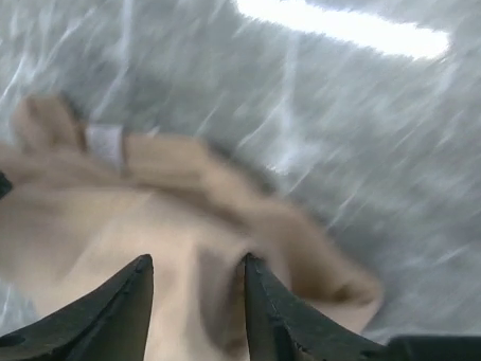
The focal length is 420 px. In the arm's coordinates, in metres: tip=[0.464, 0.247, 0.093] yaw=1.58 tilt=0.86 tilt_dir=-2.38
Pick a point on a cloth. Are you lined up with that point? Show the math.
Cloth: pixel (198, 263)
Going straight down, the gripper lands at: (227, 249)
Gap right in the picture ≈ -0.008 m
Gap up in the picture ≈ -0.005 m
Picture right, in the arm's axes = (cos(yaw), sin(yaw)) = (cos(1.58), sin(1.58)) = (-0.009, 1.000)
Picture up, in the arm's axes = (-sin(yaw), cos(yaw)) = (-1.000, -0.009)
Move = gap right × picture right + gap up × picture up = -0.008 × (-0.009, 1.000) + (-0.005) × (-1.000, -0.009) = (0.005, -0.008) m
Target = tip + move = (0.464, 0.247) + (0.005, -0.008) = (0.469, 0.239) m
Distance to move = √(0.005² + (-0.008)²) = 0.009 m
Lined up (within 0.02 m)? 0.009 < 0.02, so yes
